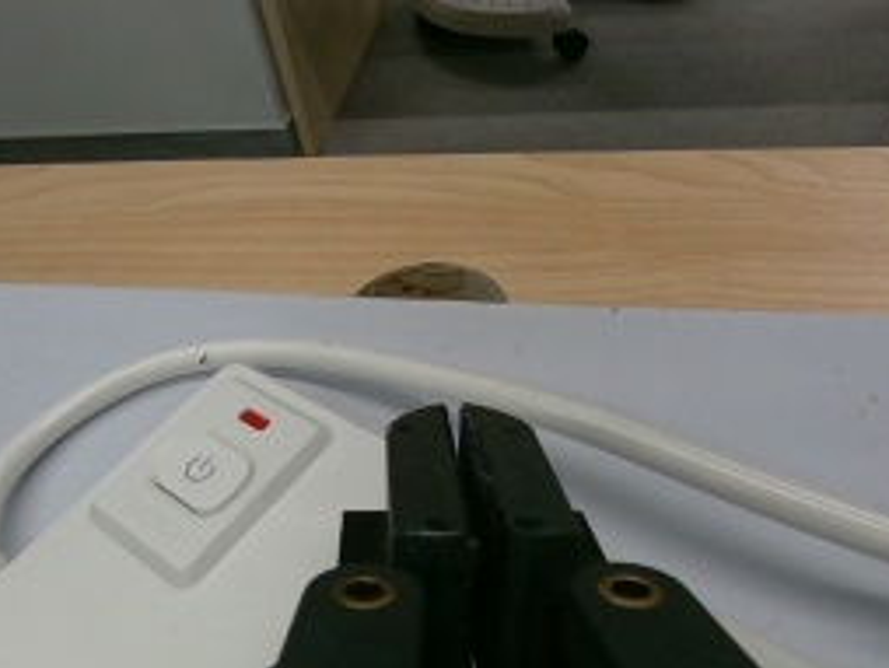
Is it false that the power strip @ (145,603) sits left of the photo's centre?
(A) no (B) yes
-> A
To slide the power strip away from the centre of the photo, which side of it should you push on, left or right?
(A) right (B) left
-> A
